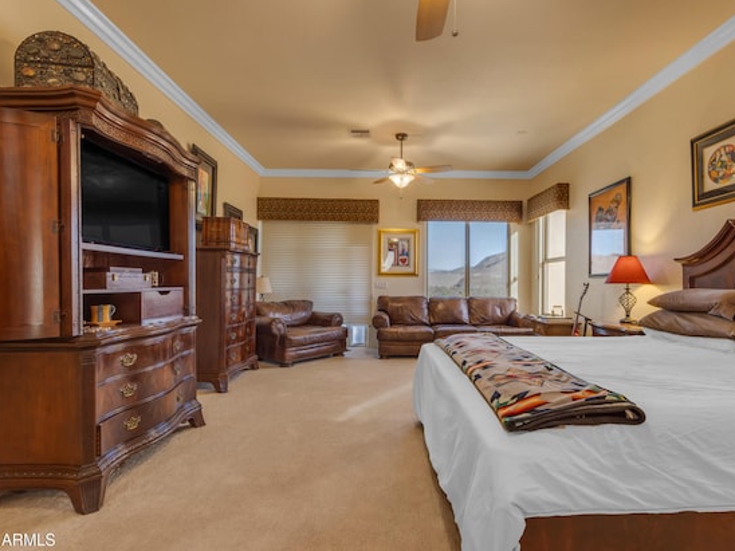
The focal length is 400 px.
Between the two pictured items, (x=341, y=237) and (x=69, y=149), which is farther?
(x=341, y=237)

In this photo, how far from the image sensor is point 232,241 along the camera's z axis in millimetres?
4258

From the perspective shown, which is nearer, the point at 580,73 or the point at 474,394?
the point at 474,394

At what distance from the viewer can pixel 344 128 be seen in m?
4.69

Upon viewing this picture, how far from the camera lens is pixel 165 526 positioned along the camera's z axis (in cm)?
180

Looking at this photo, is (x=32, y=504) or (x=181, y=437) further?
(x=181, y=437)

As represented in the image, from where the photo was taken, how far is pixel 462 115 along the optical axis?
427 cm

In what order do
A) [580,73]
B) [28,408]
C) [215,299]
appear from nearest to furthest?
[28,408] → [580,73] → [215,299]

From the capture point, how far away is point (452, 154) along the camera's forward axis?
5.61m

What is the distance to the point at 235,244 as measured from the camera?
433 cm

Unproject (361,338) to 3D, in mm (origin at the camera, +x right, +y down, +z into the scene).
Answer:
(-85, 1047, 6567)

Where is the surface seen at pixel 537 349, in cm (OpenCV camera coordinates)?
(105, 46, 238)

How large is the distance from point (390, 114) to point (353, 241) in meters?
2.67

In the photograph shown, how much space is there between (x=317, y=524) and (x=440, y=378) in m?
0.90

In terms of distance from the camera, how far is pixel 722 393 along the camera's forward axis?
1352 millimetres

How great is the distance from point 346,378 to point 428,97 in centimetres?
306

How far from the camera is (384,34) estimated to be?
2.89 m

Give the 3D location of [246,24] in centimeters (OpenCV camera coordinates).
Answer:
(-85, -177, 287)

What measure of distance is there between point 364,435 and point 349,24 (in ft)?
9.46

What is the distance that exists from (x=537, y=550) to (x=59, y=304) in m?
2.15

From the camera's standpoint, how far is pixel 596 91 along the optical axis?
368 centimetres

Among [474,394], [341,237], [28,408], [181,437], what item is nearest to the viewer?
[474,394]

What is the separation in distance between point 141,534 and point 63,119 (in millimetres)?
1894
